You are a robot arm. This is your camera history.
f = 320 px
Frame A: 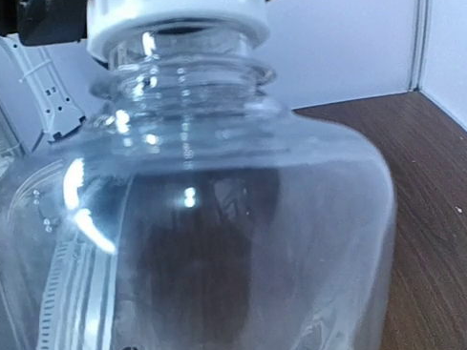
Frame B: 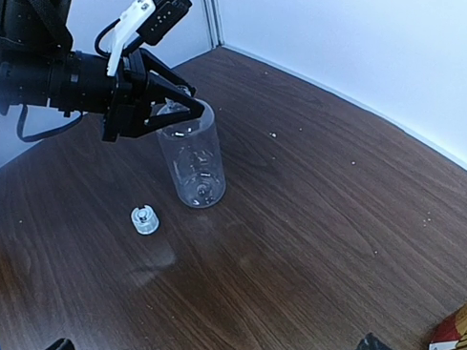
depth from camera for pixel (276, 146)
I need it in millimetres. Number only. 513
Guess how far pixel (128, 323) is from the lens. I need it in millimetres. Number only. 332
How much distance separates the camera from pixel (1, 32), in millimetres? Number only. 198
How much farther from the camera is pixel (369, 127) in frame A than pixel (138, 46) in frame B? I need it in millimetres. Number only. 333
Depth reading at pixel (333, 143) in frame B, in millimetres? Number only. 507
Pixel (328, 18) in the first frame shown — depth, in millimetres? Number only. 618
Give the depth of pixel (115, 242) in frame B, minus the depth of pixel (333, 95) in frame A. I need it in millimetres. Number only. -321
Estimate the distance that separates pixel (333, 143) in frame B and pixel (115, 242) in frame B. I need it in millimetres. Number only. 365
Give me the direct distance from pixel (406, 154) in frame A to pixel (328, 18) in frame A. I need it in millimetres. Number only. 325
